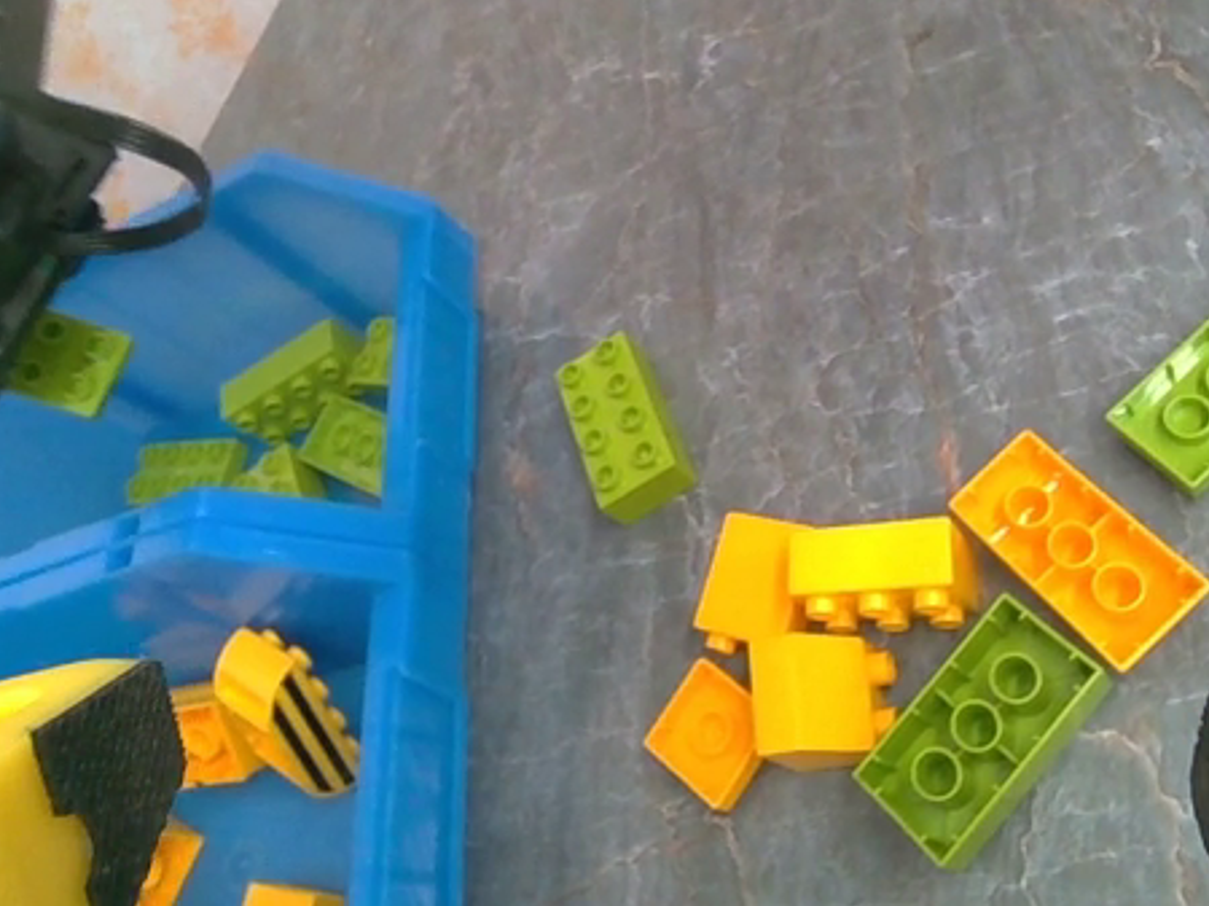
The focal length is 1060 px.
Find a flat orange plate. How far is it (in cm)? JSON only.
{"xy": [1078, 549], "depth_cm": 28.4}
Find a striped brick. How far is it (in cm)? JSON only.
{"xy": [286, 711], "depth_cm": 34.4}
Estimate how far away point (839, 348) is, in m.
0.372
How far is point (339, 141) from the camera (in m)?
0.594
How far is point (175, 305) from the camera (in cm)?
44.5
